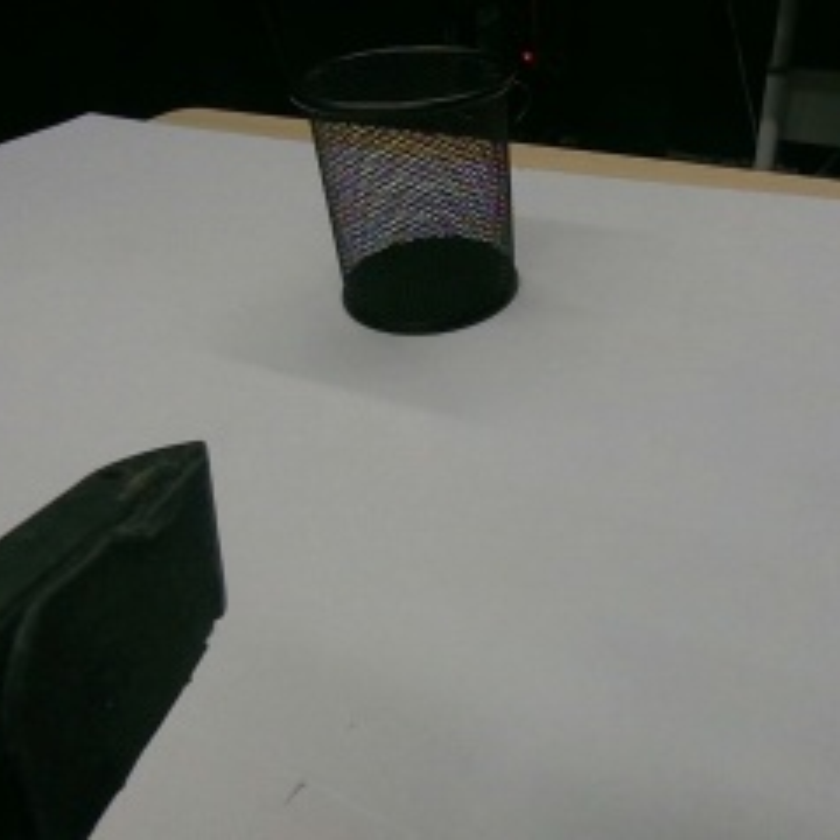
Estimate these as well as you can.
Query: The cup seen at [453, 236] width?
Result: 7.4 cm
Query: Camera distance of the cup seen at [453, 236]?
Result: 31.0 cm
